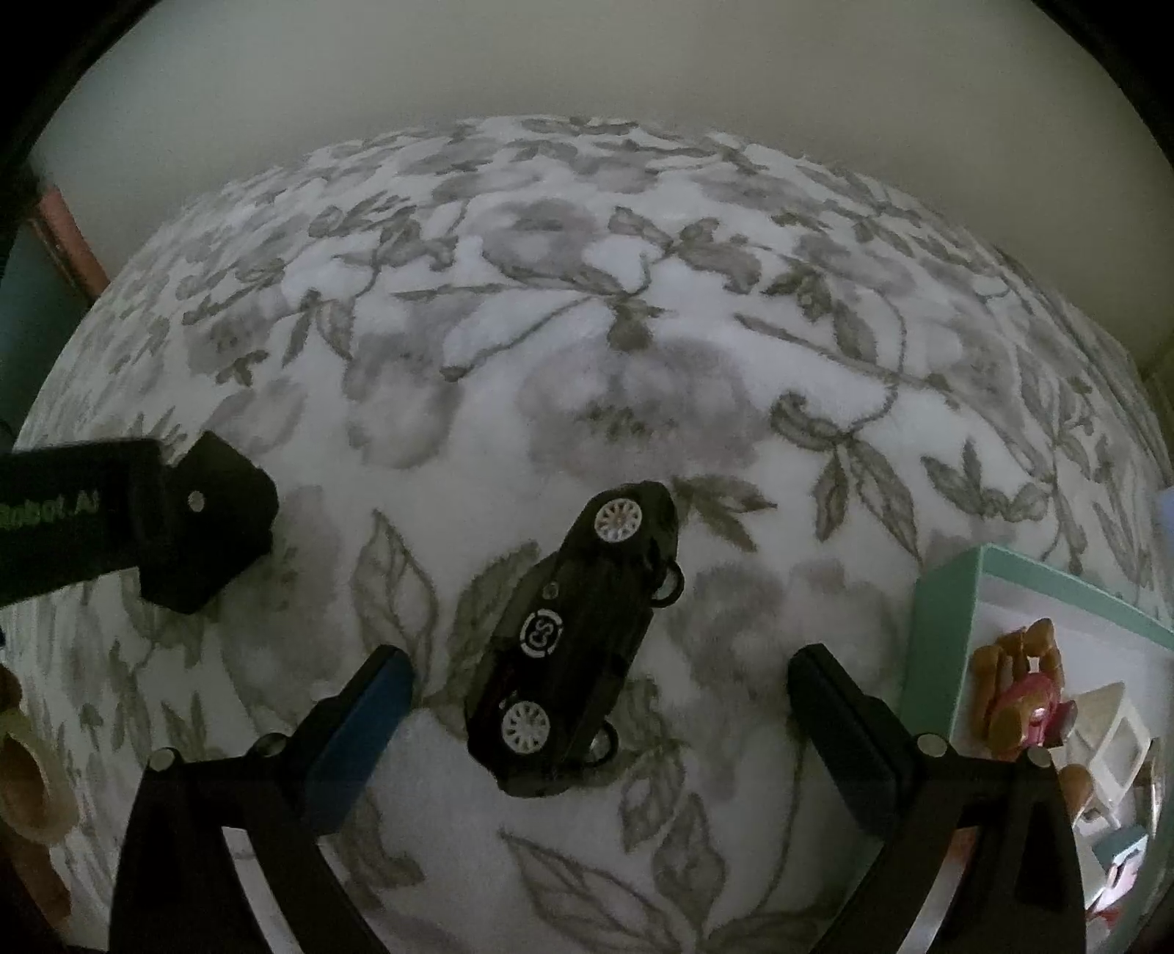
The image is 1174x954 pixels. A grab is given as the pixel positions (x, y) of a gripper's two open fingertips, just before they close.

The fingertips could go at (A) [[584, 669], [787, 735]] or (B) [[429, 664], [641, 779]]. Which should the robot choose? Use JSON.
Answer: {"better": "B", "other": "finger_hits_object"}

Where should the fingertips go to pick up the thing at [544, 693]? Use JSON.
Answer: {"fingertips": [[475, 597], [674, 680]]}

